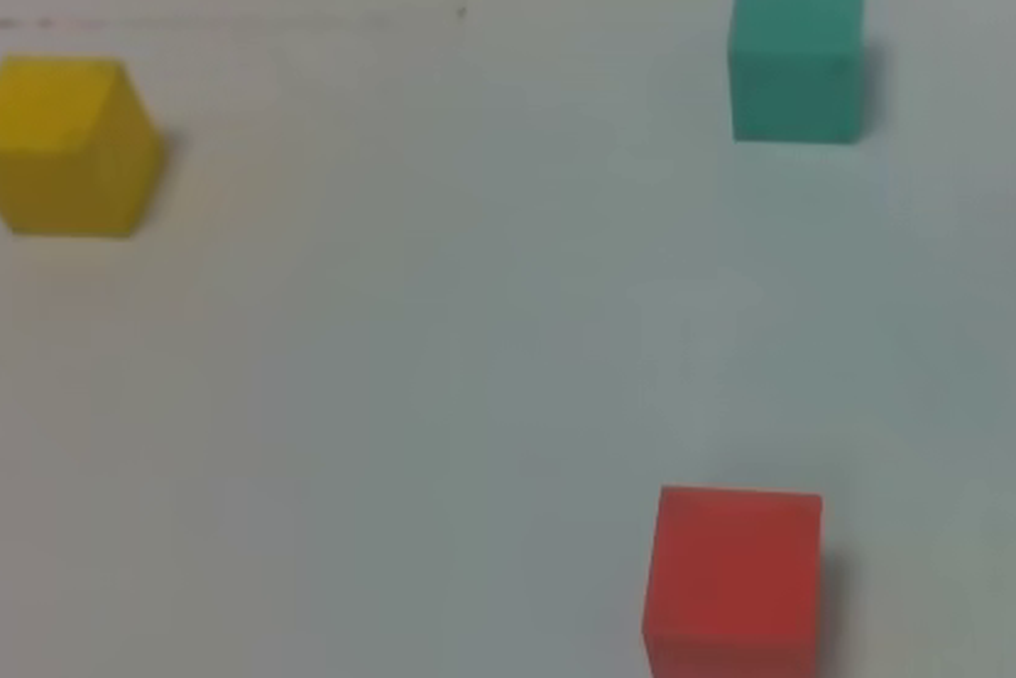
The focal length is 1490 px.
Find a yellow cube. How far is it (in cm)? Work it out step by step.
Pixel: (55, 145)
Opposite edges: (62, 57), (62, 236)
Span in the image = 236 - 57 = 179 px
True span ≈ 5.5 cm
Depth = focal length × true span / span in the image = 1490 × 5.5 / 179 = 45.8 cm
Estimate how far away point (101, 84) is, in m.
0.461
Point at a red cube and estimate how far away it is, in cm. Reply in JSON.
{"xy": [735, 591], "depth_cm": 35.4}
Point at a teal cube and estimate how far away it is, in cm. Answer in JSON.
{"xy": [799, 52], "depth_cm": 45.8}
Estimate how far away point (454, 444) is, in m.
0.431
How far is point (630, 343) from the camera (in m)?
0.449
